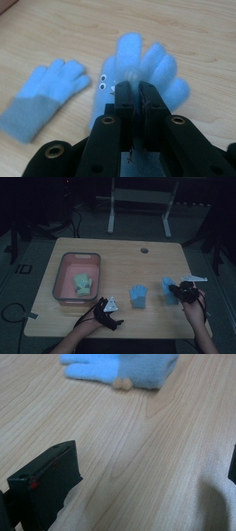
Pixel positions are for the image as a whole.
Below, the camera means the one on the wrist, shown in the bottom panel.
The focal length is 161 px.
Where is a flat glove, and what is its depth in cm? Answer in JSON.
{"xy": [130, 369], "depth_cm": 14.8}
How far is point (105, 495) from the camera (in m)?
0.103
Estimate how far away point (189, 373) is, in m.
0.164
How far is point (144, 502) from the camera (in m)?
0.100
